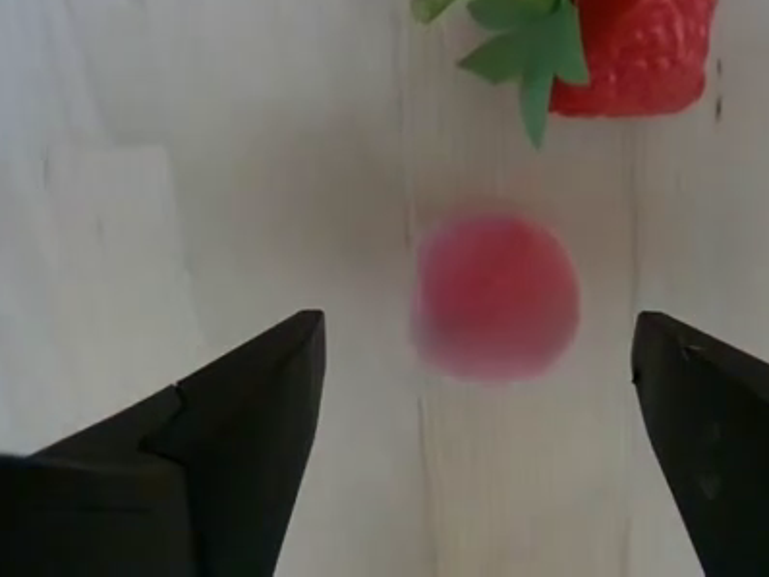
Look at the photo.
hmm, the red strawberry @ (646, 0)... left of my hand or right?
right
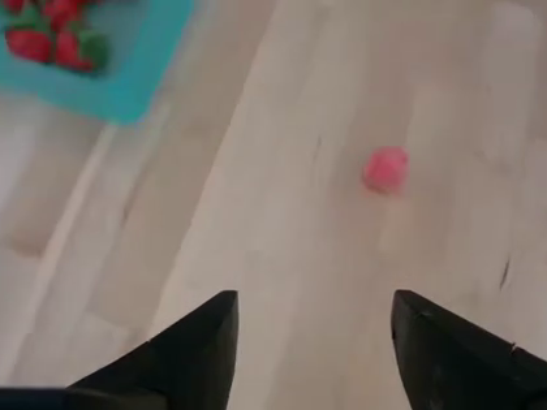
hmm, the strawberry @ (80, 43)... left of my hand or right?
left
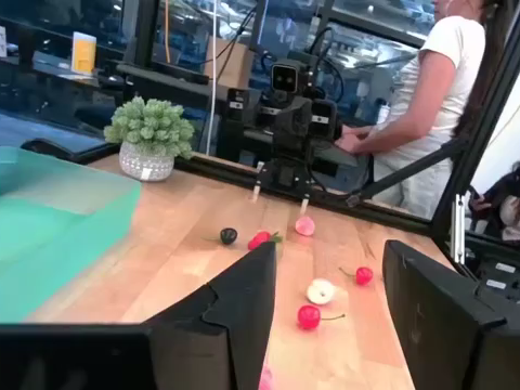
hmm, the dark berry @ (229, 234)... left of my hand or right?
left
